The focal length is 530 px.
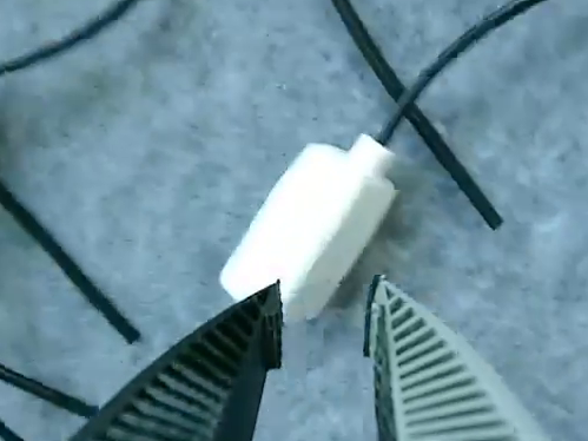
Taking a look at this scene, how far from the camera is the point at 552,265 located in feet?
0.481

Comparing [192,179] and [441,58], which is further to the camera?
[192,179]

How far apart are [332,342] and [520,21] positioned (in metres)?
0.106

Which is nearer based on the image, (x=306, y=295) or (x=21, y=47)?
(x=306, y=295)

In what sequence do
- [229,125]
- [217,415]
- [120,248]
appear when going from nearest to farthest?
1. [217,415]
2. [229,125]
3. [120,248]

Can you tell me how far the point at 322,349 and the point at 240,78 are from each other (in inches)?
3.48

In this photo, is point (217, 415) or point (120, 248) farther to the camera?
point (120, 248)

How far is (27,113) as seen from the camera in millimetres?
178

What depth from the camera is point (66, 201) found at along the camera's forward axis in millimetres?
183

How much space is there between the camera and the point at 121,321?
0.190 m

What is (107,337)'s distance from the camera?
0.637 ft

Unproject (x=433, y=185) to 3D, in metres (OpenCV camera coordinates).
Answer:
(0.039, -0.010, 0.150)

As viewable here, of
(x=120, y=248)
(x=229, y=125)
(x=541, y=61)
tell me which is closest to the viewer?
(x=541, y=61)

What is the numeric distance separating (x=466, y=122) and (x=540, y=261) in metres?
0.044

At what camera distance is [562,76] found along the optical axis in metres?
0.135

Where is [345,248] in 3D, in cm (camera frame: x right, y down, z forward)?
(1.4, 0.8, 14.6)

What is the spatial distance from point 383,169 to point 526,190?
0.039 meters

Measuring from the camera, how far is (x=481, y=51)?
0.454 ft

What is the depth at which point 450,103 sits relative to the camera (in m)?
0.143

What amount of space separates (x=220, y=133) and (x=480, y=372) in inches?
4.05

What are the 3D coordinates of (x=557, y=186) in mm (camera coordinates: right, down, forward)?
(71, -9, 142)

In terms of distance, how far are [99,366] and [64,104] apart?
3.71 inches

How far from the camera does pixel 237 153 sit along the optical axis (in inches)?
6.41
